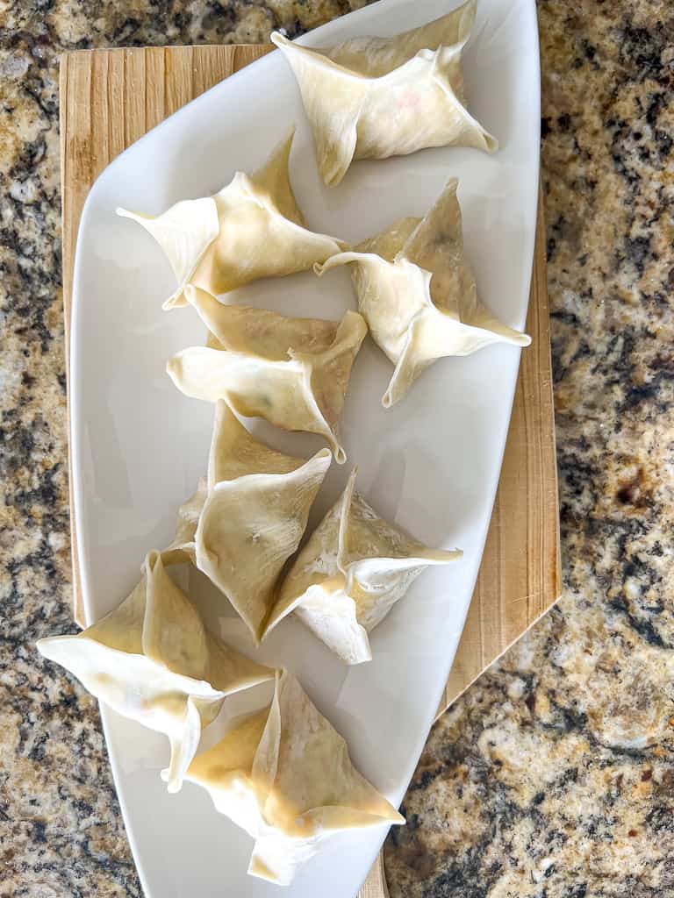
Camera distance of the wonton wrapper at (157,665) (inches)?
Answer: Around 15.1in.
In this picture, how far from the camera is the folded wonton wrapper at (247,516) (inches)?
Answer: Somewhere near 15.7in.
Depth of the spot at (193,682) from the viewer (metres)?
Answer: 0.381m.
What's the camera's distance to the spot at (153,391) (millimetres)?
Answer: Estimated at 421mm.
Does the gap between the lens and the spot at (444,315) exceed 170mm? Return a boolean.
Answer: true
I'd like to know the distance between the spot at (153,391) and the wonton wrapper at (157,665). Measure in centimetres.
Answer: 9.4cm
